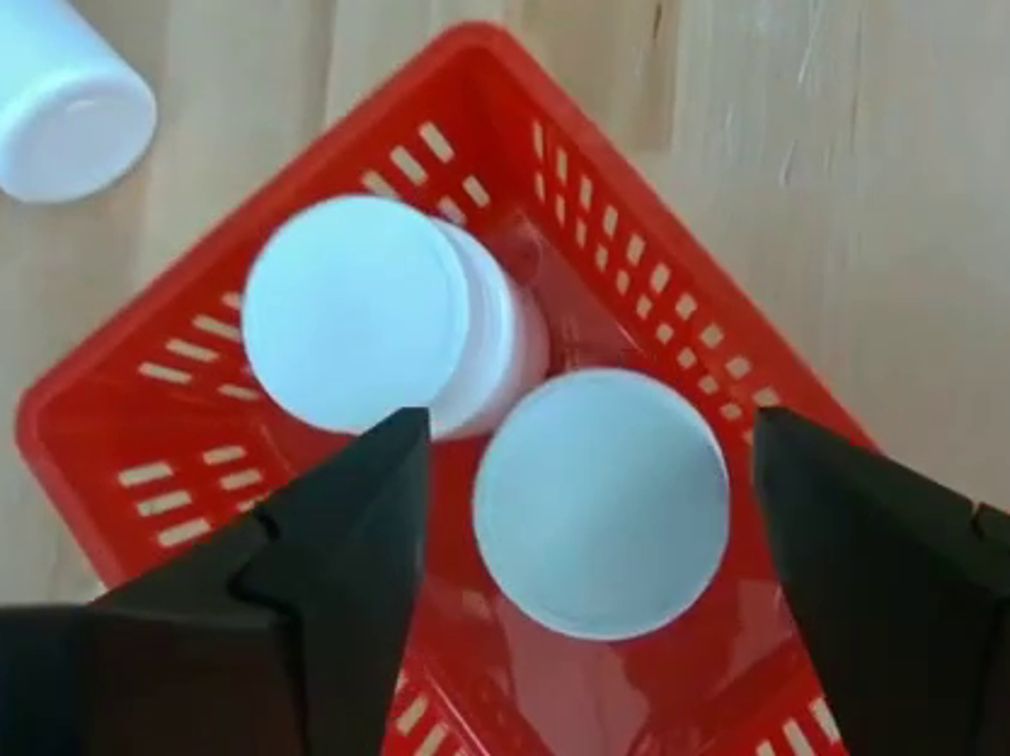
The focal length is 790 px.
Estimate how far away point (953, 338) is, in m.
0.173
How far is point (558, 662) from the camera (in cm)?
17.5
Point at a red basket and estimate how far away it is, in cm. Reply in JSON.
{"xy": [161, 444], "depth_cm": 16.0}
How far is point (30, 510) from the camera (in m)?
0.197
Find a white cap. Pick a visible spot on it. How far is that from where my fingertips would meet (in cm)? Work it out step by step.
Where the fingertips would meet: pixel (612, 450), depth: about 10.9 cm
White cap: pixel (601, 478), depth: about 10.9 cm
Forward = object depth - fingertip depth = 10.9 - 10.9 = 0.0 cm
Right of the fingertips: about -0.1 cm
Down from the fingertips: about 0.4 cm
Straight-line distance = sqrt(forward^2 + right^2 + down^2) = sqrt(0.0^2 + (-0.1)^2 + 0.4^2) = 0.4 cm
